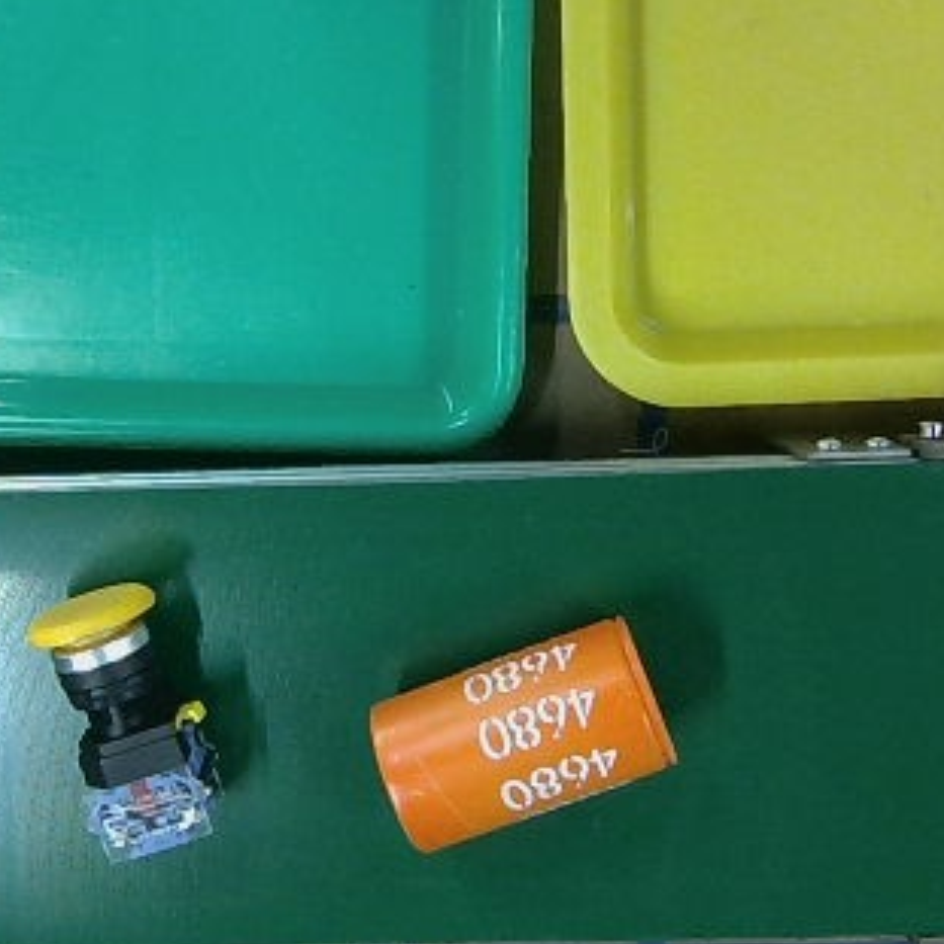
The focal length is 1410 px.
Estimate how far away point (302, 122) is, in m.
0.475
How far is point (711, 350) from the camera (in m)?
0.467
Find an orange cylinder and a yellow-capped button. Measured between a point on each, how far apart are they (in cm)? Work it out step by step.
Orange cylinder: at (553, 723), depth ≈ 40.7 cm
Yellow-capped button: at (89, 617), depth ≈ 41.6 cm
Difference in the image plane ≈ 13.9 cm
Depth difference = 41.6 − 40.7 = 0.9 cm
Straight-line distance = √(difference in the image plane² + depth difference²) = √(13.9² + 0.9²) = 13.9 cm
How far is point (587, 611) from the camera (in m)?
0.430
